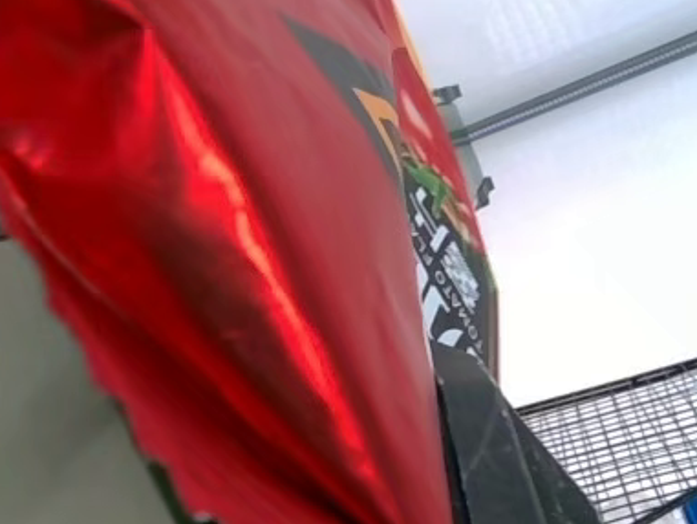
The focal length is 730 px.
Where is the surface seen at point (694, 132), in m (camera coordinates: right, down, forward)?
(0.416, -0.155, 0.887)

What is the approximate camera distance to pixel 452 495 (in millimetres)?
67

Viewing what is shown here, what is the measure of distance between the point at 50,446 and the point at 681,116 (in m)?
0.890

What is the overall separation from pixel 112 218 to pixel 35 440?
5.46 inches

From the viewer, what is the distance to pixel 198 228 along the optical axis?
61 mm

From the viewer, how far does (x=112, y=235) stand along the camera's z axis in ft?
0.197

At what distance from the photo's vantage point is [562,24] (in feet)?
2.923

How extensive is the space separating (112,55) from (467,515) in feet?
0.167

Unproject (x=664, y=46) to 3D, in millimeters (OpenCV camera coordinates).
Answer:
(385, -261, 904)

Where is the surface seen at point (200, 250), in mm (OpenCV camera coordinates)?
(-13, -1, 61)

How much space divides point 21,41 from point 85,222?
0.050ft

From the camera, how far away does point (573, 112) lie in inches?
36.87

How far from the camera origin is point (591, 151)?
92.2 centimetres

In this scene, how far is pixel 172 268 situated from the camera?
0.200 ft

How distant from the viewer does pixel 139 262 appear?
0.200 ft

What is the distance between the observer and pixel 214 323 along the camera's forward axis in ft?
0.204
